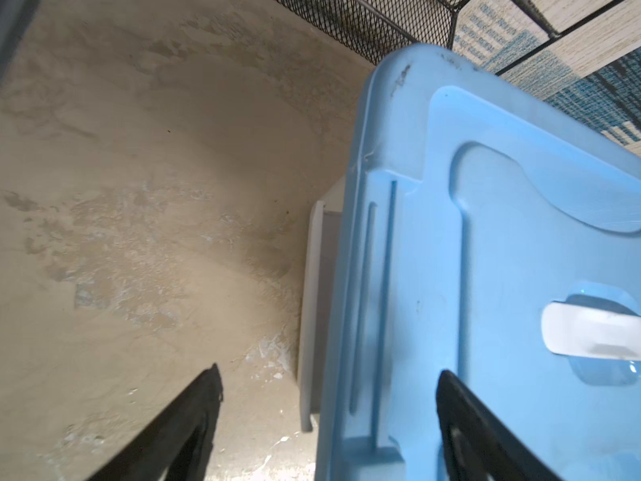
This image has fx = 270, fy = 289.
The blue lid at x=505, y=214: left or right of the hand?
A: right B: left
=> A: right
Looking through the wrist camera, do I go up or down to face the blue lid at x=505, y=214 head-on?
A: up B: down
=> A: up
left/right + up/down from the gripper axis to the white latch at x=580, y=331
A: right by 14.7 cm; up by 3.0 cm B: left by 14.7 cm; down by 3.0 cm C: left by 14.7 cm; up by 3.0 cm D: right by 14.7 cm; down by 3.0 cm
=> D: right by 14.7 cm; down by 3.0 cm
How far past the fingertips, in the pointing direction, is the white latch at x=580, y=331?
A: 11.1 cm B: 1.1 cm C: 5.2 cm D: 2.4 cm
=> C: 5.2 cm
